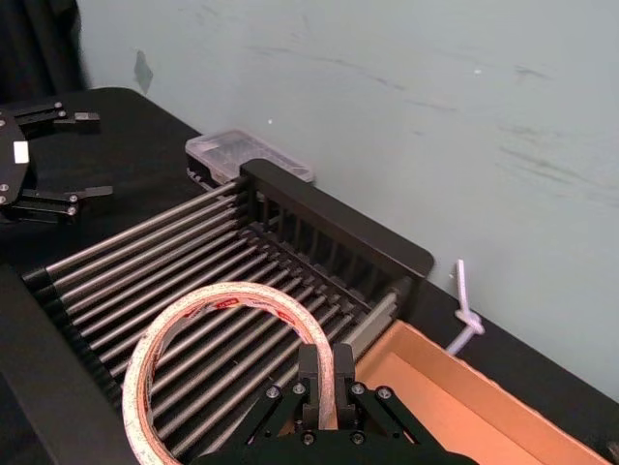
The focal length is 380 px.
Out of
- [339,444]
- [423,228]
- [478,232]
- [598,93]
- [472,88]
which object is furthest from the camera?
[423,228]

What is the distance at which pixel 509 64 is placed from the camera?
0.917ft

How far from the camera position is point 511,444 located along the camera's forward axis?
0.282 m

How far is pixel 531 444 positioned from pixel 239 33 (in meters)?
0.518

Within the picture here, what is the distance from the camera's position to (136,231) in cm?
31.8

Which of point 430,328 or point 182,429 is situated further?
point 430,328

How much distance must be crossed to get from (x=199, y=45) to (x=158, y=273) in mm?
361

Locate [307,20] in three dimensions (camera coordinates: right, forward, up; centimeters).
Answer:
(-0.5, 39.3, 22.6)

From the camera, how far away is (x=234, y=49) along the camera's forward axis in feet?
1.625

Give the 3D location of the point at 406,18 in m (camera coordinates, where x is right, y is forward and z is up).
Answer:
(0.080, 0.319, 0.185)

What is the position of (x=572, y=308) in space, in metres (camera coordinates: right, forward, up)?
(0.220, 0.320, -0.059)

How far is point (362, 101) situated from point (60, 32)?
0.820m

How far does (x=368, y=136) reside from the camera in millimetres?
399

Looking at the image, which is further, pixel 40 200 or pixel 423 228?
pixel 423 228

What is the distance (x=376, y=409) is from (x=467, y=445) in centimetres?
18.2

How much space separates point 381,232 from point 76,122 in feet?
0.899

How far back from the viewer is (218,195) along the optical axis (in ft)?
1.216

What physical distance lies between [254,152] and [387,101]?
19.5cm

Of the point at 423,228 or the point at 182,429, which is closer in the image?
the point at 182,429

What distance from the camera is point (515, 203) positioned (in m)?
0.318

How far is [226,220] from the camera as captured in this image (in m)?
0.408

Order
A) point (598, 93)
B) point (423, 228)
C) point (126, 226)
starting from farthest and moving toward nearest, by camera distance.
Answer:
point (126, 226) > point (423, 228) > point (598, 93)

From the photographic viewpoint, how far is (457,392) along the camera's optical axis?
302mm
